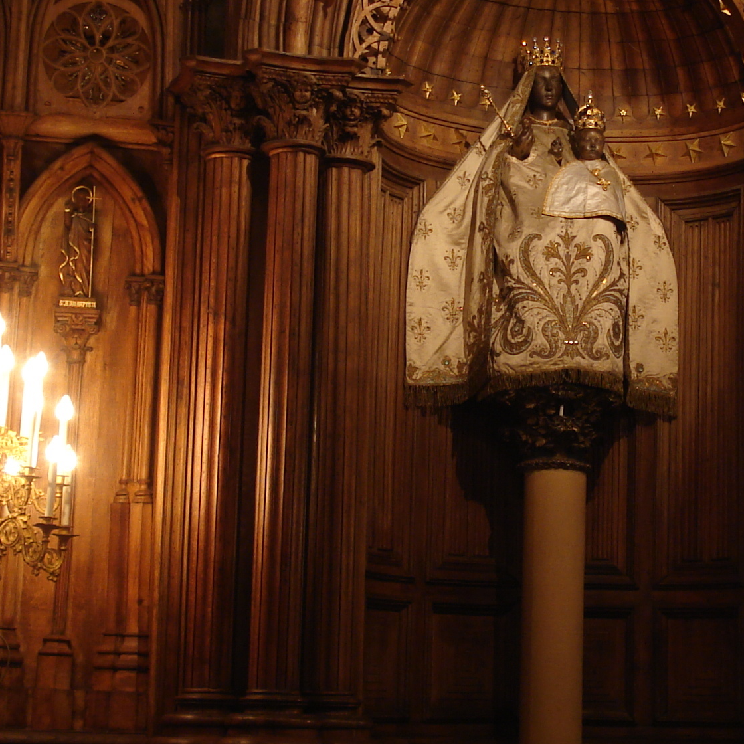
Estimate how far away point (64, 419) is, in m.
6.758
